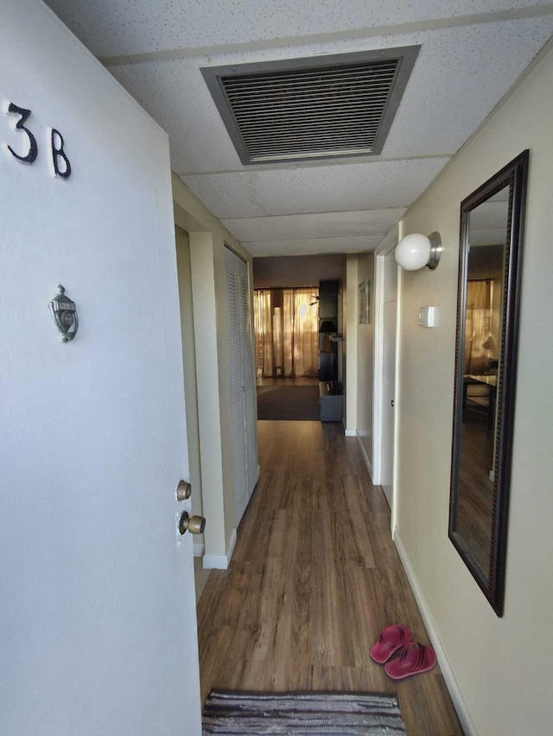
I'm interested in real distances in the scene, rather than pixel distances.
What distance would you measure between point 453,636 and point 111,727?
129 centimetres

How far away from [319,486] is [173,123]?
9.49 ft

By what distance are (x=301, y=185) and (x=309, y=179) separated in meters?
0.06

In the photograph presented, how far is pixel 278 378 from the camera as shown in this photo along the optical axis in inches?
381

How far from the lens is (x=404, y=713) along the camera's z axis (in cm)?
129

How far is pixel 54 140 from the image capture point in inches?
21.3

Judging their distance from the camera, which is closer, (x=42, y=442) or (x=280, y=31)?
(x=42, y=442)

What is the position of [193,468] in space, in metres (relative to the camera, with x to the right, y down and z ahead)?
(-0.50, 0.61, 2.05)

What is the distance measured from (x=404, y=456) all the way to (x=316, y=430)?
2.80 m

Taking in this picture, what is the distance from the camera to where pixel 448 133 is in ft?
3.66

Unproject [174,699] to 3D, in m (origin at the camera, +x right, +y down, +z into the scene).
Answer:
(-0.27, 0.89, 0.91)

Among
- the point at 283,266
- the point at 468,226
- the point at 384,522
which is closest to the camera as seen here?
the point at 468,226

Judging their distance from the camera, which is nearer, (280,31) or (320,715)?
(280,31)

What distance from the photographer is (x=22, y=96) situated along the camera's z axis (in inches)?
19.3

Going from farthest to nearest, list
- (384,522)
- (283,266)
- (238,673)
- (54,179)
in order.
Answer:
(283,266) > (384,522) > (238,673) > (54,179)

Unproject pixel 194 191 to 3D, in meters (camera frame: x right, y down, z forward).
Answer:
(-0.37, -0.81, 1.54)

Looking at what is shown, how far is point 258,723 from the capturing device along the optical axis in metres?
1.27

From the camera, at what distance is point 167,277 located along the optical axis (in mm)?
922

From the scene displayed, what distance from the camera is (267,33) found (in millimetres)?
720

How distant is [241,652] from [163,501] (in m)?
1.18

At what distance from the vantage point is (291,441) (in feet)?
14.4

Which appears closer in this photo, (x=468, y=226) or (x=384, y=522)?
(x=468, y=226)

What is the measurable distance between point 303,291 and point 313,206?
24.9 feet
